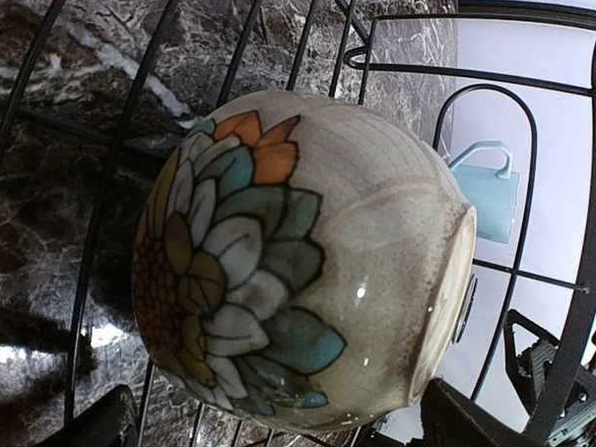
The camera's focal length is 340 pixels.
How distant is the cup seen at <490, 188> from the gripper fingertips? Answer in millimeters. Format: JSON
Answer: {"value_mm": 318}
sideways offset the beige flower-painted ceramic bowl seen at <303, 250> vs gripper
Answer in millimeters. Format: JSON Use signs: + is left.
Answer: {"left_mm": -3}
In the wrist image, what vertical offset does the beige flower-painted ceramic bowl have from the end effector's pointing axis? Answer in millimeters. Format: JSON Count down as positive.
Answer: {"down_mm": -59}
